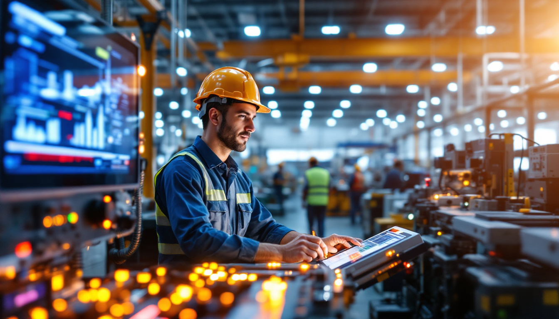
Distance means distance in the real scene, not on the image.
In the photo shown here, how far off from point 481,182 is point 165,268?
3.03 meters

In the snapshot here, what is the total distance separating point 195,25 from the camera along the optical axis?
9.13 meters

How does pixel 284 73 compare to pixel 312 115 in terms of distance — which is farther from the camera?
pixel 312 115

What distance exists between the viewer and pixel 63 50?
102 cm

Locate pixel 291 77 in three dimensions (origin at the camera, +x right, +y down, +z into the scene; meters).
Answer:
(0.34, -2.29, 9.52)

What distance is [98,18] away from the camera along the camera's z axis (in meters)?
1.12

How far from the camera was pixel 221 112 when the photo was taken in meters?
1.84

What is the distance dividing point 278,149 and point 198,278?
78.3 feet

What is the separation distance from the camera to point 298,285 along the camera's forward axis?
99 cm

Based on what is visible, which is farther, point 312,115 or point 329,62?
point 312,115

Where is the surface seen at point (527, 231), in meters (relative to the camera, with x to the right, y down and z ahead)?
(0.87, 0.25, 1.20)

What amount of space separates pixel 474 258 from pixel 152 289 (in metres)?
1.58

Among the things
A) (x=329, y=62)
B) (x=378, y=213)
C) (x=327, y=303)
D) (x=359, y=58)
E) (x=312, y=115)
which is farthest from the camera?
(x=312, y=115)

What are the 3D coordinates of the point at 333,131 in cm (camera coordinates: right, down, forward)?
(392, -206, 2475)

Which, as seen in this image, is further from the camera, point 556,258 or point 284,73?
point 284,73

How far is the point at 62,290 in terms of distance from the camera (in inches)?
37.0

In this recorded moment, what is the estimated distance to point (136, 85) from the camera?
4.55 feet

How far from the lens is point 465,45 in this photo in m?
7.99

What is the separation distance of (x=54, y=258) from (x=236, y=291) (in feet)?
1.68

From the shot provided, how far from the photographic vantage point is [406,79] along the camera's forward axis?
10.2 metres

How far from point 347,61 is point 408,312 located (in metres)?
8.80

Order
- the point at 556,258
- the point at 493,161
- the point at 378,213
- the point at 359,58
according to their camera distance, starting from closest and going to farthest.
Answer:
the point at 556,258 < the point at 493,161 < the point at 378,213 < the point at 359,58

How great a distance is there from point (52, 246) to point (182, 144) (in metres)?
4.99
